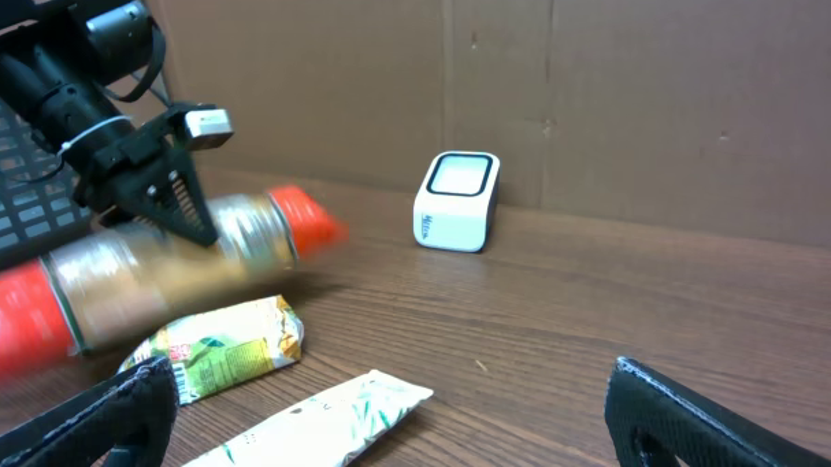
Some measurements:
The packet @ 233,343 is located 288 mm from the end effector's fingertips.
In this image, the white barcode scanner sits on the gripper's right.
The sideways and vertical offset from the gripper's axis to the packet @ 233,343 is 124 mm to the left and 162 mm down.
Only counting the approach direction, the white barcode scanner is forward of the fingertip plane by 413 mm.
